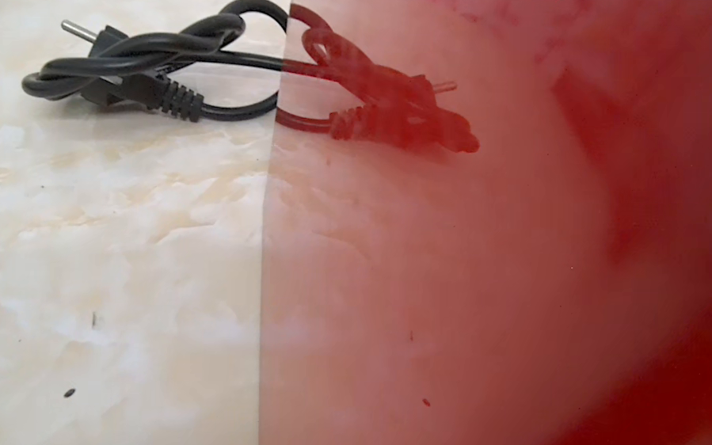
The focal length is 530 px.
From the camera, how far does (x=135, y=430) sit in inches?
6.73

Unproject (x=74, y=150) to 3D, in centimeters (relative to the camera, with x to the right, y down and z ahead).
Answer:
(-13.4, -3.2, 25.3)

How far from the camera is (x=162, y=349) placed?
19.2 centimetres

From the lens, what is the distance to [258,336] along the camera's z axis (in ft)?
0.656

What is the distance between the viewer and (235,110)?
11.16 inches

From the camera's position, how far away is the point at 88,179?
0.794 ft

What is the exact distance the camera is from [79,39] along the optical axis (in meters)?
0.318

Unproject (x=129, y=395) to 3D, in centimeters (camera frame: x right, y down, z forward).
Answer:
(-7.7, 5.5, 17.9)

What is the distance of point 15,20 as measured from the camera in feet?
1.050

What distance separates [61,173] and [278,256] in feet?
0.365

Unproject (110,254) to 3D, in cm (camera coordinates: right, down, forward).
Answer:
(-10.0, 1.2, 21.6)

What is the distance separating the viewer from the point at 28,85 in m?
0.258

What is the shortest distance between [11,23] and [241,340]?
0.253 metres

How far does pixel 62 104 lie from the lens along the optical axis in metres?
0.274
